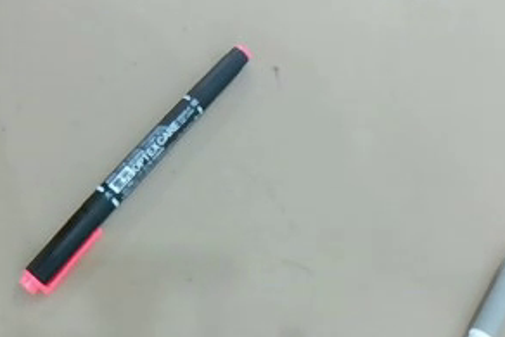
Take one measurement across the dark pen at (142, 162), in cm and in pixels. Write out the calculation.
Physical size: about 13.0 cm
Edge pixels: (27, 291), (243, 50)
Size in pixels = sqrt((243 - 27)^2 + (291 - 50)^2) = 324 px
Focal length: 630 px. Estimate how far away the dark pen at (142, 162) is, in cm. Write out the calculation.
Distance from the camera = focal length * physical size / size in pixels = 630 * 13.0 / 324 = 25.3 cm
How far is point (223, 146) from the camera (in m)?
0.256
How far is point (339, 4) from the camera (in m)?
0.269
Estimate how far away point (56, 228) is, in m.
0.244
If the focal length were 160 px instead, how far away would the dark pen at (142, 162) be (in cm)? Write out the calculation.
Distance from the camera = focal length * physical size / size in pixels = 160 * 13.0 / 324 = 6.4 cm
